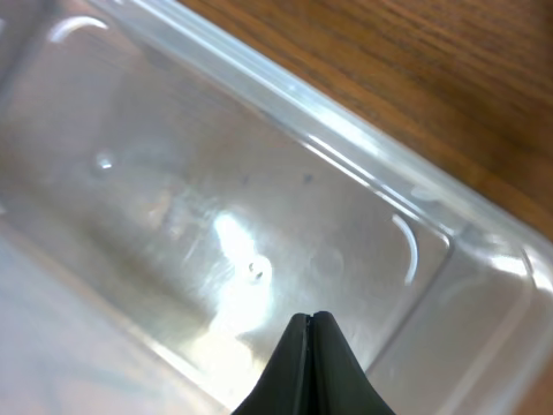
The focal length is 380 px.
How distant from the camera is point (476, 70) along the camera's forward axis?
0.20 m

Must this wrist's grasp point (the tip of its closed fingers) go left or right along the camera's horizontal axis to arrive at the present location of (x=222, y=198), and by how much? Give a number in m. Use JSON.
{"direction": "left", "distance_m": 0.040}

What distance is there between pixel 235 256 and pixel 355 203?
80 mm

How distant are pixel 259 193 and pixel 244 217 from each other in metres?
0.02

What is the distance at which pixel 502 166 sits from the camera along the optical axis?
196 mm

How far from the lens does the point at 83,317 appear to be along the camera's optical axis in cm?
25.8

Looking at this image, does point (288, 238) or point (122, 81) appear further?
point (122, 81)

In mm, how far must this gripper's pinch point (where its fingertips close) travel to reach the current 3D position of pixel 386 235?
131

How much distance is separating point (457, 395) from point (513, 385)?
31 millimetres

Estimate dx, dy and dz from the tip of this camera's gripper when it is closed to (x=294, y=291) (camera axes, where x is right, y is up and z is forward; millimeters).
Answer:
(4, -16, 130)

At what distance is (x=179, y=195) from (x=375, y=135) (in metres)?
0.13

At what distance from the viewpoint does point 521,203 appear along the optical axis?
195 mm

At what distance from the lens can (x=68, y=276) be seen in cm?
26.0

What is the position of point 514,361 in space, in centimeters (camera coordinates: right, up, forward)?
(13.3, -8.6, 19.7)

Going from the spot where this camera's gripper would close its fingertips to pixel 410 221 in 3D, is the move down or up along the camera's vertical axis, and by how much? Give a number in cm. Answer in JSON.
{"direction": "up", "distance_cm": 2.6}

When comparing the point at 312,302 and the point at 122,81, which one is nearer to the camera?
the point at 312,302

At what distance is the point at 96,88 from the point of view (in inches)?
9.92

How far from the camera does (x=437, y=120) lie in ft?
0.67

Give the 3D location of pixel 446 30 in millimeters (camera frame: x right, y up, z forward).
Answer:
(95, 99, 201)

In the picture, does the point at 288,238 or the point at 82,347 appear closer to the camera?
the point at 288,238

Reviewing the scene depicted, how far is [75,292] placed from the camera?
0.26m

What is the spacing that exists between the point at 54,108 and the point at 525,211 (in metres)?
0.30

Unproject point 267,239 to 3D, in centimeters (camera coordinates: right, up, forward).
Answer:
(-0.5, -1.9, 22.8)

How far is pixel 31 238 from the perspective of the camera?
0.27 metres

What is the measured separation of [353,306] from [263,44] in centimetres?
16.5
